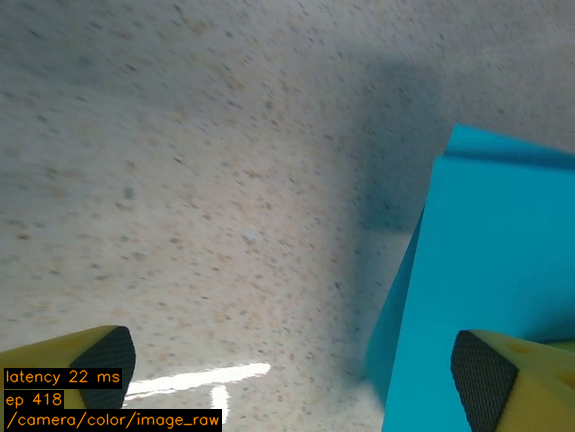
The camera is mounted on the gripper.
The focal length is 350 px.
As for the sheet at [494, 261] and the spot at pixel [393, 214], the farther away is the spot at pixel [393, 214].
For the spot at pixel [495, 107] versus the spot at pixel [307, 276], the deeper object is the spot at pixel [495, 107].
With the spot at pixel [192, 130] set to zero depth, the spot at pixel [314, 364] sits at 5.3 cm.
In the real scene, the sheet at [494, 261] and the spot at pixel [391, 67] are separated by 15.0 cm, point to point.
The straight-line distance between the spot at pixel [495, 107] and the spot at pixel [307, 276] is 25.2 cm.
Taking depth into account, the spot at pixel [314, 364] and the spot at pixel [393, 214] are 11.5 cm apart.
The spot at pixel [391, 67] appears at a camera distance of 23.9 cm.
